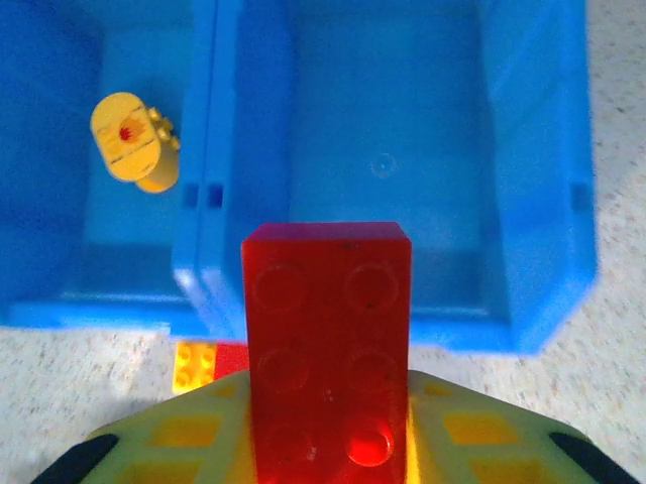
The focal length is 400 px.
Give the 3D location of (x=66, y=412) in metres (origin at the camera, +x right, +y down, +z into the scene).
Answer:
(-0.183, 0.118, 0.277)

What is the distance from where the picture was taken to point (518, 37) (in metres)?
0.195

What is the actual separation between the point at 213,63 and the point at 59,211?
16.9cm

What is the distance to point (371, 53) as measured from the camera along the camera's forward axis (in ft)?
0.901

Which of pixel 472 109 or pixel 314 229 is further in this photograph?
pixel 472 109

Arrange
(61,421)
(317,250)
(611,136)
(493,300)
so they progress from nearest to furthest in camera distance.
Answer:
(317,250) → (493,300) → (611,136) → (61,421)

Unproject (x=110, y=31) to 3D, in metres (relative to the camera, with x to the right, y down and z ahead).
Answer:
(-0.162, -0.163, 0.296)

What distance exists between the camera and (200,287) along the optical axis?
16.9 cm

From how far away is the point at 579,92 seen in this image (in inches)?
5.88

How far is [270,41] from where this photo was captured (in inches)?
8.66

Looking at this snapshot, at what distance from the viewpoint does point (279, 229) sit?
0.267ft

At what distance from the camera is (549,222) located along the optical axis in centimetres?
15.9

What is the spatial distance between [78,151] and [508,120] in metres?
0.282

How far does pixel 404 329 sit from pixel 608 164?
10.01 inches

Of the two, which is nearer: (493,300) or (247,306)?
(247,306)

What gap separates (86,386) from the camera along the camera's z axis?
27.7 centimetres

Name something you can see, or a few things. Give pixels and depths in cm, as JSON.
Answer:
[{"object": "red brick", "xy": [326, 348], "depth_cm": 7.4}, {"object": "containers", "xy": [536, 202], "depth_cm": 17.1}]
